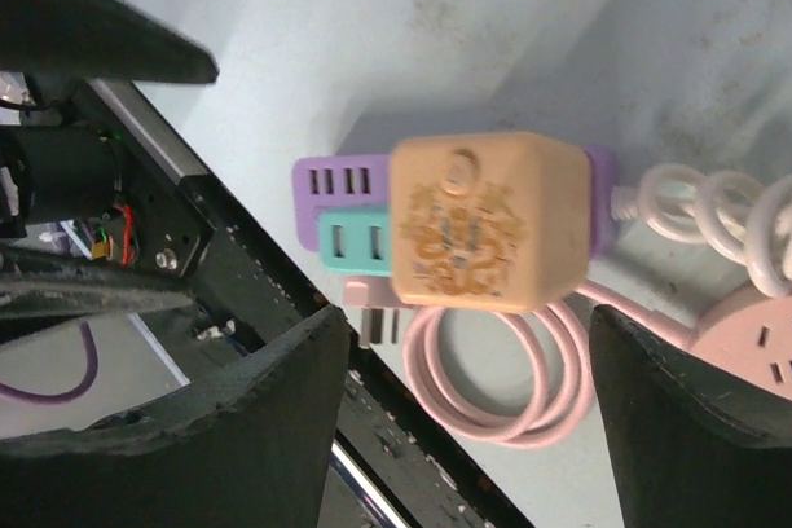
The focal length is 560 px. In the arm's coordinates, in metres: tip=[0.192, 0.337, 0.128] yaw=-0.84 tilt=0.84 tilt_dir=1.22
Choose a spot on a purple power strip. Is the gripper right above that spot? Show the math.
Purple power strip: pixel (337, 180)
Spot straight below the gripper: (510, 293)
Offset right in the picture ≈ -0.117 m
Offset up in the picture ≈ 0.033 m
Picture right, in the arm's axes = (cos(yaw), sin(yaw)) = (cos(-0.84), sin(-0.84)) = (0.667, -0.745)
Picture up, in the arm's axes = (-sin(yaw), cos(yaw)) = (0.745, 0.667)
Move = offset right × picture right + offset up × picture up = -0.117 × (0.667, -0.745) + 0.033 × (0.745, 0.667) = (-0.053, 0.109) m
New position = tip + move = (0.192, 0.337) + (-0.053, 0.109) = (0.139, 0.446) m
Length of the move = √((-0.053)² + 0.109²) = 0.121 m
Lined up (within 0.02 m)? 0.121 ≥ 0.02, so no
